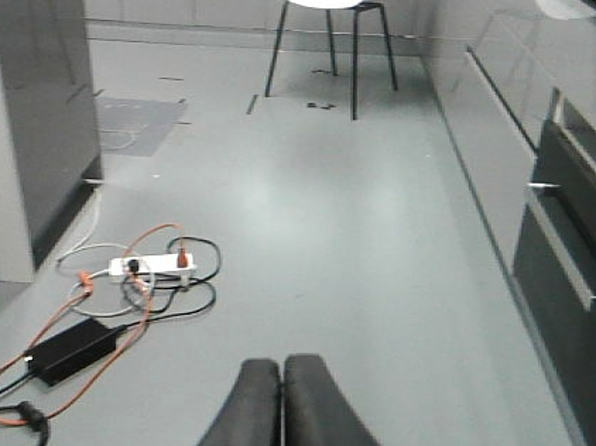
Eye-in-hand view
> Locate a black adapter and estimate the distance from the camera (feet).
(69, 347), 5 ft
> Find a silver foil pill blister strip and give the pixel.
no silver foil pill blister strip visible
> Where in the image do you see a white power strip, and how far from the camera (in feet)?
(149, 266), 6 ft
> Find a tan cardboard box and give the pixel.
tan cardboard box not found
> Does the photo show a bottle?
no
